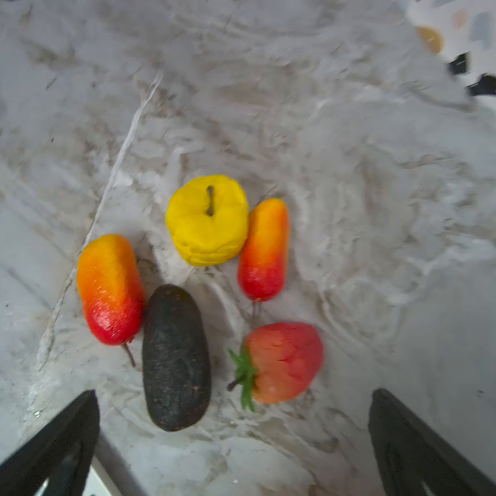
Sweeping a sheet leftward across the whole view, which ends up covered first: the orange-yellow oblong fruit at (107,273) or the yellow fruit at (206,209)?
the yellow fruit
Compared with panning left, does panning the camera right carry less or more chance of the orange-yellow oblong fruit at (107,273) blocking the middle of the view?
less
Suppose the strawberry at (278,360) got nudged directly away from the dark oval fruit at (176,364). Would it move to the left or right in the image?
right
